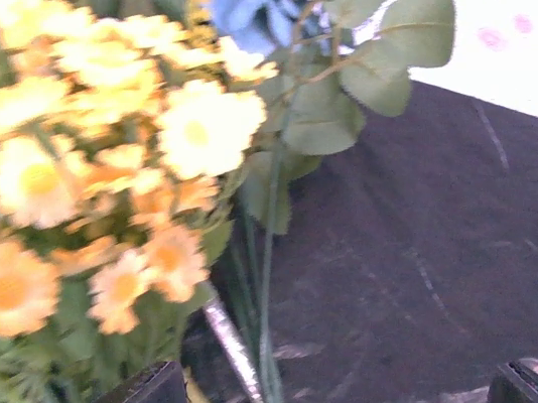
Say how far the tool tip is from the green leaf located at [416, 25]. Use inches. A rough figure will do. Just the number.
7
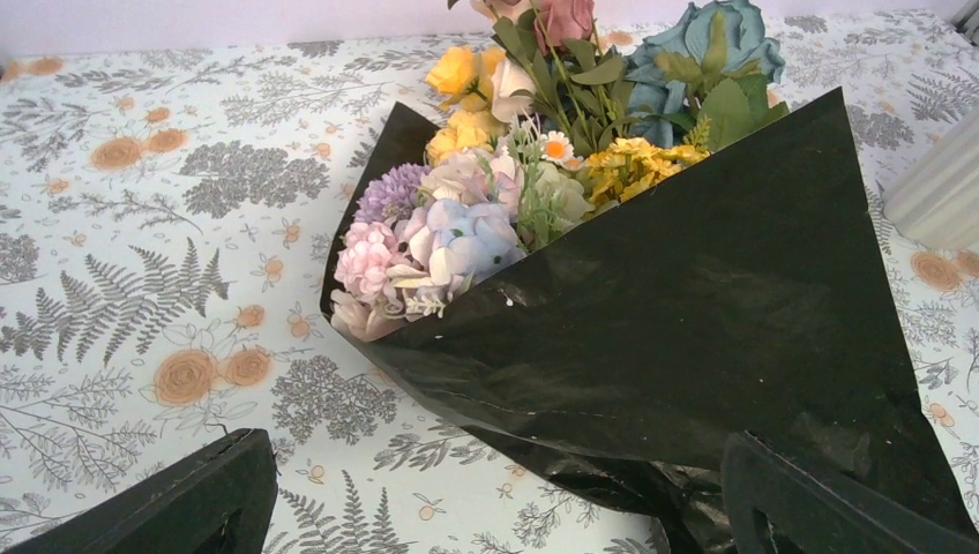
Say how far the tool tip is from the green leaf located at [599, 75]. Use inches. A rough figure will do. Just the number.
11
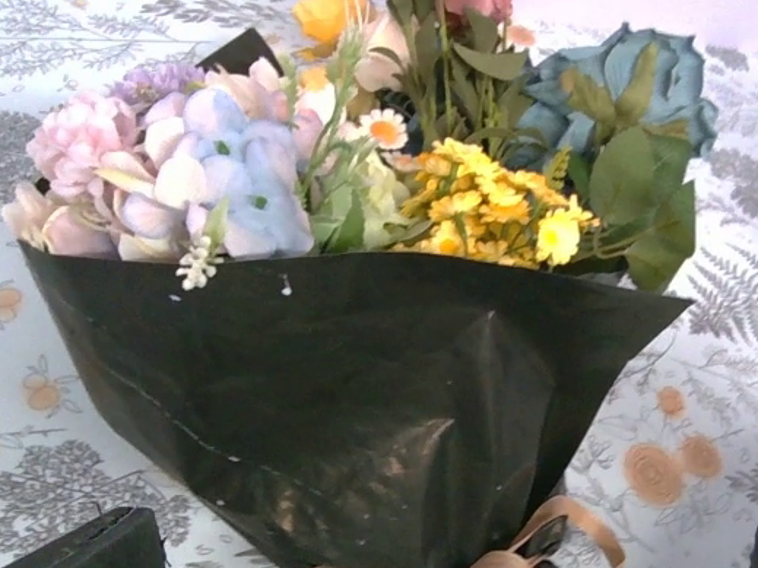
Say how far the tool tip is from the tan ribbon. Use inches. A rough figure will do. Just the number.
7
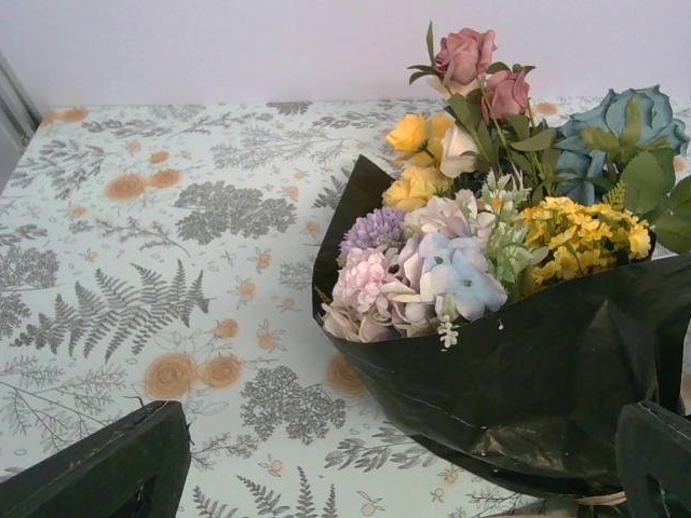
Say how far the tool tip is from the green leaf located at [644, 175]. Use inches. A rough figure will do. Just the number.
14
